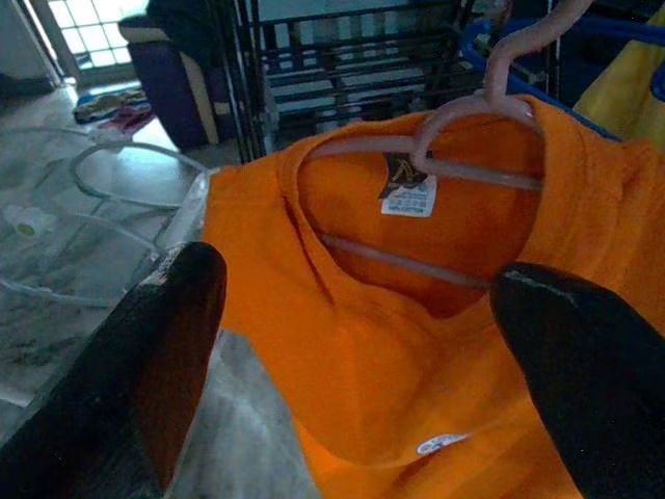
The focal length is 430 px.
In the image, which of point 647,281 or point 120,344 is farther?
point 647,281

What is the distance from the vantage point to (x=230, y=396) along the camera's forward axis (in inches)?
34.45

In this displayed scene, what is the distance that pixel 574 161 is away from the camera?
158mm

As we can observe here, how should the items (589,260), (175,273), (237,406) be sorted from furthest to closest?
(237,406) > (589,260) > (175,273)

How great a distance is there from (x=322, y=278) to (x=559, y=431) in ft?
0.545

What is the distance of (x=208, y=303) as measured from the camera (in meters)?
0.086

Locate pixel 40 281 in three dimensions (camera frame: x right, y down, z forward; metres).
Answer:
(-0.796, 0.092, 1.127)

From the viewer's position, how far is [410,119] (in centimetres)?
19.9

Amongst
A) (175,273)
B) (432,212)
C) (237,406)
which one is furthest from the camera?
(237,406)

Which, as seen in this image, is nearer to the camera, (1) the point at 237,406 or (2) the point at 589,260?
(2) the point at 589,260

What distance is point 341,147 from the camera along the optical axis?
0.218m

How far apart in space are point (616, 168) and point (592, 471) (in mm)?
131

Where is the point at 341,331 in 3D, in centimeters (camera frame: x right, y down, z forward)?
(0.3, 4.7, 23.9)

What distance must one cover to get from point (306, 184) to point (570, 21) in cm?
14.3

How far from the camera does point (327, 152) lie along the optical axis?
0.733ft

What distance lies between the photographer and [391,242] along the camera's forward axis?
0.233 m

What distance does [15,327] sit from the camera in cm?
101.7

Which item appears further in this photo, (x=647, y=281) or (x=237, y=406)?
(x=237, y=406)

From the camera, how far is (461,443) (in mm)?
232

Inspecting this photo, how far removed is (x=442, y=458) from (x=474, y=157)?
17.2 centimetres

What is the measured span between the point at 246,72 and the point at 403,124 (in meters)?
0.530

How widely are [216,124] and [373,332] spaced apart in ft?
4.767

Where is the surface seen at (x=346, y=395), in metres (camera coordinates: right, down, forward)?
(0.006, 0.087, 0.247)
